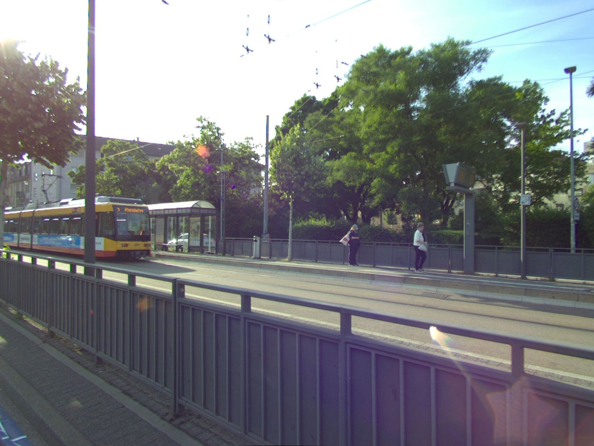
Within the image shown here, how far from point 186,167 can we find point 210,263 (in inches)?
793

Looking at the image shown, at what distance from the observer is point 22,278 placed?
5136 millimetres

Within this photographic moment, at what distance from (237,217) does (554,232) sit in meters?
23.1

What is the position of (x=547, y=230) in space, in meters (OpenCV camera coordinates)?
(12.59, 0.39, 19.16)

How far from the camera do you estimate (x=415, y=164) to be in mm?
20216

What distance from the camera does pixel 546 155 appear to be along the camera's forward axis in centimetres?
3332

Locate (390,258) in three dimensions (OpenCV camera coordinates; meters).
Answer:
(3.55, 1.30, 14.31)

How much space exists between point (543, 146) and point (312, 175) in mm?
27682

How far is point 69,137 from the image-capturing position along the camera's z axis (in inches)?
348

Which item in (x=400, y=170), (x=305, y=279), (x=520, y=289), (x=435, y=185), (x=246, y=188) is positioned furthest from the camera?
(x=246, y=188)

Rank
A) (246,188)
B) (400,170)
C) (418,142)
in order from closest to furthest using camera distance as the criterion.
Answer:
(418,142) < (400,170) < (246,188)

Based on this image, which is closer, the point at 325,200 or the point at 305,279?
the point at 305,279

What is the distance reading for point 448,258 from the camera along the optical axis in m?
12.9

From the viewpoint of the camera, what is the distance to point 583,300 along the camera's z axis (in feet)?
27.5

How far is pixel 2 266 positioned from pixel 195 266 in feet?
36.5

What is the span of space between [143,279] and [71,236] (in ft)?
38.8

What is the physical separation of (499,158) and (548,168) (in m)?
22.5

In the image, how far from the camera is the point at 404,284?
10.9m

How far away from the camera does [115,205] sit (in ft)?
58.6

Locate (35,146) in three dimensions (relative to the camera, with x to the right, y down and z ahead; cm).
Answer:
(-636, -181, 877)

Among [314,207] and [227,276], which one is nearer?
[227,276]

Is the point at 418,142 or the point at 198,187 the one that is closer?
the point at 418,142

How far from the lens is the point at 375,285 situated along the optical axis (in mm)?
11255
